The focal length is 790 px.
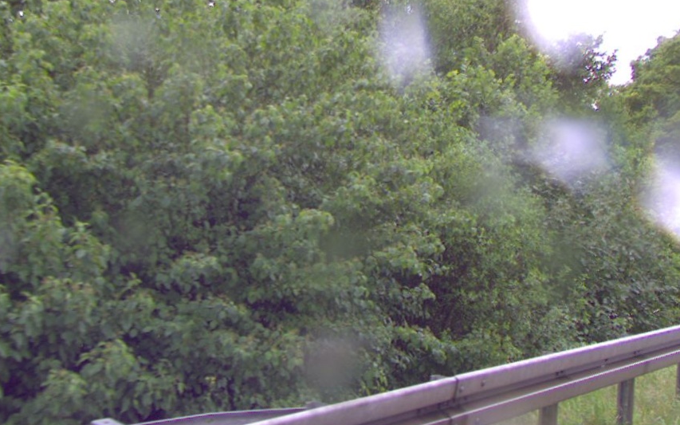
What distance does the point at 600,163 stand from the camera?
41.6 ft

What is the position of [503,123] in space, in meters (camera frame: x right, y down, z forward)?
(2.15, -1.18, 11.59)

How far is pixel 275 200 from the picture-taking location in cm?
589

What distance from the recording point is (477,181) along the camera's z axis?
814cm

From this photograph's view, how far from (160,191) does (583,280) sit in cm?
737

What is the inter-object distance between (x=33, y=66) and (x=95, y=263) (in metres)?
2.48

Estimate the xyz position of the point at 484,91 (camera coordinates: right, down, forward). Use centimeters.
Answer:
(202, -170, 1229)

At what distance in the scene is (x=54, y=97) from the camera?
5.03m

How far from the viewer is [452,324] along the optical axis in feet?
29.6

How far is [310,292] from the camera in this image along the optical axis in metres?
5.31

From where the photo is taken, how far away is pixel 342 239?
6191 mm

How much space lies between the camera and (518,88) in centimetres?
1361

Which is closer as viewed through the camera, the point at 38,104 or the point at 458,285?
the point at 38,104

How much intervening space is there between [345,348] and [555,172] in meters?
6.03

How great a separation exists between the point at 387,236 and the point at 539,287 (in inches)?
154

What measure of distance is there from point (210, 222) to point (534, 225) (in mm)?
4718

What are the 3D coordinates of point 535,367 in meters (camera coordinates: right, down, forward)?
(2.00, 1.58, 9.02)

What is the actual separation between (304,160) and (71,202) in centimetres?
205

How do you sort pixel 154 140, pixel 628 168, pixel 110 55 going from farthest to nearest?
pixel 628 168, pixel 110 55, pixel 154 140

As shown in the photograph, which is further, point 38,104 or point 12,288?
point 38,104

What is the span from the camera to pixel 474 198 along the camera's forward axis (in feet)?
27.3

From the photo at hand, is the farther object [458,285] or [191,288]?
[458,285]

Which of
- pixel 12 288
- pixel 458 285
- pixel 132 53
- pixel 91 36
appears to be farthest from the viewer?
pixel 458 285
